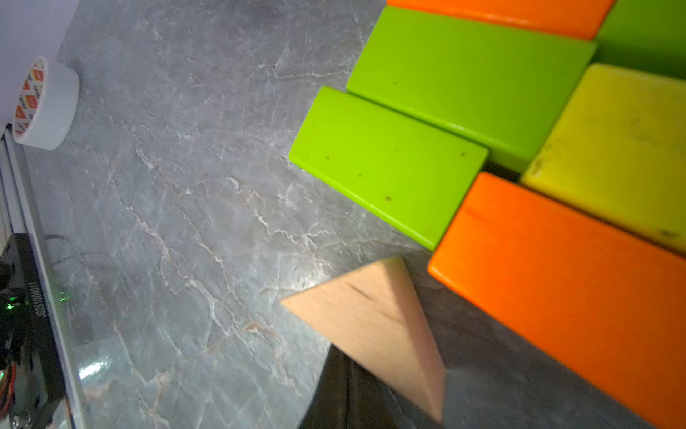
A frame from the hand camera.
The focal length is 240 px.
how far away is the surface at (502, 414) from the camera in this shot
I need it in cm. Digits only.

7.8

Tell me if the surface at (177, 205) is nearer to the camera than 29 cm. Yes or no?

yes

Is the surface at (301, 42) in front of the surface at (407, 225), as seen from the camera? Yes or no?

no

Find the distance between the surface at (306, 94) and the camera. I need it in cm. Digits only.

12.8

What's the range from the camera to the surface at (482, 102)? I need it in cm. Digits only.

6.5

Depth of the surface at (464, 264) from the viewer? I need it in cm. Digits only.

6.1

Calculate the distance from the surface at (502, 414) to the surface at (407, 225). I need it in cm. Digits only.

6.7

